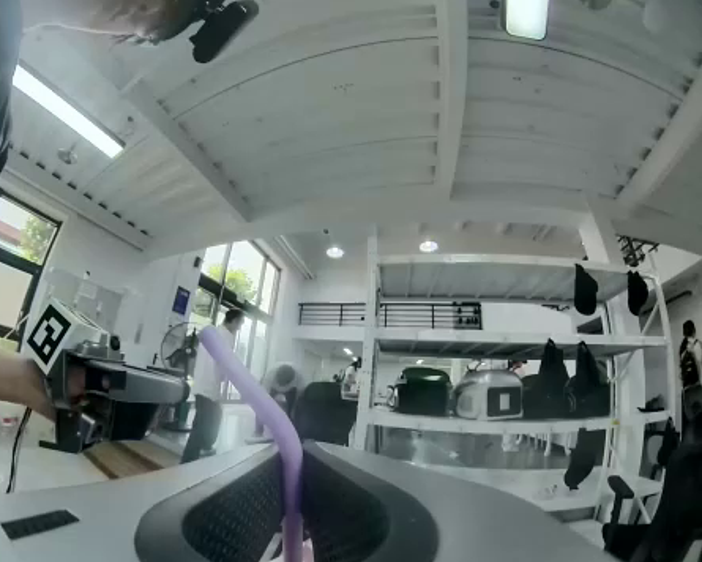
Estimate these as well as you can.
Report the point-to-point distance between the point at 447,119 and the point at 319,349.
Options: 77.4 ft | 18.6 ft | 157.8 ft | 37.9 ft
18.6 ft

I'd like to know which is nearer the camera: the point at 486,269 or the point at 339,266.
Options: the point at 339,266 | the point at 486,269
the point at 486,269

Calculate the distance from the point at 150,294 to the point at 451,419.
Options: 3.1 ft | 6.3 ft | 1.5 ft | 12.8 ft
12.8 ft

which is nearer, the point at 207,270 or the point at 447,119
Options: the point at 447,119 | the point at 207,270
the point at 447,119

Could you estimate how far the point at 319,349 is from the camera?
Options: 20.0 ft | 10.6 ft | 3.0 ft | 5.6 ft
20.0 ft

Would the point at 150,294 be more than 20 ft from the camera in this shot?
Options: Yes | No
No

